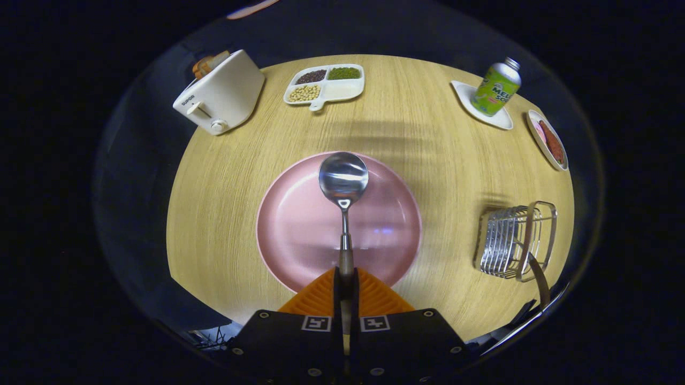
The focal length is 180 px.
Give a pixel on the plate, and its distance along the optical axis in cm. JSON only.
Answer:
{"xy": [289, 224], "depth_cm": 22.7}

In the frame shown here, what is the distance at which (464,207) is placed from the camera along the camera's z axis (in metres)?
0.206

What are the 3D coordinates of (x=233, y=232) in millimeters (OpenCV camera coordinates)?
(-193, 65, 247)

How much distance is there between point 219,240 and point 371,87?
440 millimetres

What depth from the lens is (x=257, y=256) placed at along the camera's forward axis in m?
0.233

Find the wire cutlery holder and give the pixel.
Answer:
[514, 243]

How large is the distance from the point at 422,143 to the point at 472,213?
0.455 ft

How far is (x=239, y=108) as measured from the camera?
24.9 centimetres

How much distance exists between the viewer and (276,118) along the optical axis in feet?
0.937

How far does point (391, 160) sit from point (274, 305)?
316 mm

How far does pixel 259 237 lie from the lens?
0.207m

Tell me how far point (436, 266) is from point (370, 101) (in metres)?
0.319

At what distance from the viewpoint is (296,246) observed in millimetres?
222

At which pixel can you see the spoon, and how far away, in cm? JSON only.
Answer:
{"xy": [343, 184], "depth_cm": 14.6}

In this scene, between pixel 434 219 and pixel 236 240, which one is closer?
pixel 434 219

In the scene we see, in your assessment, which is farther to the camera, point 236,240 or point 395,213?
point 236,240

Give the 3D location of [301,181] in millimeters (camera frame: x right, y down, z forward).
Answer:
(-62, -28, 230)

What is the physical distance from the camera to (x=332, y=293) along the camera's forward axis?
99 millimetres

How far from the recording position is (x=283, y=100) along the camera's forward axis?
29.7 cm
